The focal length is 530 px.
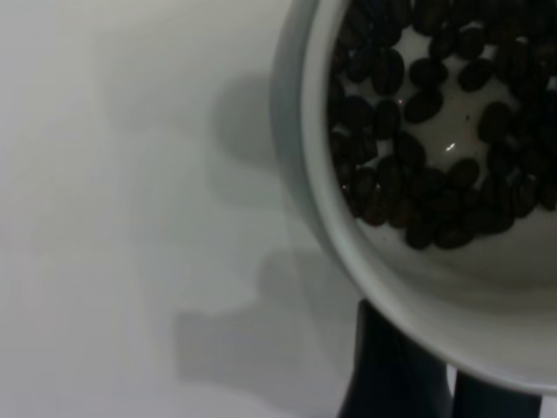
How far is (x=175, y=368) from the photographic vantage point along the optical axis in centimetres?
20.7

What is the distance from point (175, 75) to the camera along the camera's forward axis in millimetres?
187

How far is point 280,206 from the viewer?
191 millimetres

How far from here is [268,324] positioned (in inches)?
7.72

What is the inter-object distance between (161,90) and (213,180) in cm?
3.6

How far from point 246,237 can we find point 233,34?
0.071m

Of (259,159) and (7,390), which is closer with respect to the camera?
(259,159)

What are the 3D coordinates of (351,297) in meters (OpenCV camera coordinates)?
(0.024, 0.030, 0.196)

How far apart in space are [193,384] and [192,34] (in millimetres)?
130

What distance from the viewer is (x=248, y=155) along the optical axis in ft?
0.615

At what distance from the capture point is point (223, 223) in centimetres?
19.5

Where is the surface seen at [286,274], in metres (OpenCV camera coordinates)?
(0.001, 0.021, 0.192)

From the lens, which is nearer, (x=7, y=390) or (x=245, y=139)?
(x=245, y=139)

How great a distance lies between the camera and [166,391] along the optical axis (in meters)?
0.209

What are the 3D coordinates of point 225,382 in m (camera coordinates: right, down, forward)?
(-0.022, 0.064, 0.204)

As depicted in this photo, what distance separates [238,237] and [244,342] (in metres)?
0.041

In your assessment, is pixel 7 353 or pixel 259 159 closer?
pixel 259 159

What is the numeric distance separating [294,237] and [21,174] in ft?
0.335

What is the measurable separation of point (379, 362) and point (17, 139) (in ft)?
0.519

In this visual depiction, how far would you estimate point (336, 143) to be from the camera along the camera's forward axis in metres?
0.183

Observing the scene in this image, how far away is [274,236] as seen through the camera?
0.194 m
